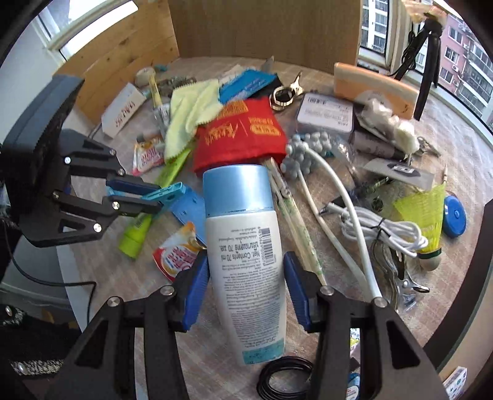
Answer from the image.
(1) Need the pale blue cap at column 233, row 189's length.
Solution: 1.7 inches
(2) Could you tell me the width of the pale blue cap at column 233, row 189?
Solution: 1.1 inches
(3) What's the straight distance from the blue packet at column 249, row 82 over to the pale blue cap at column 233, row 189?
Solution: 9.5 inches
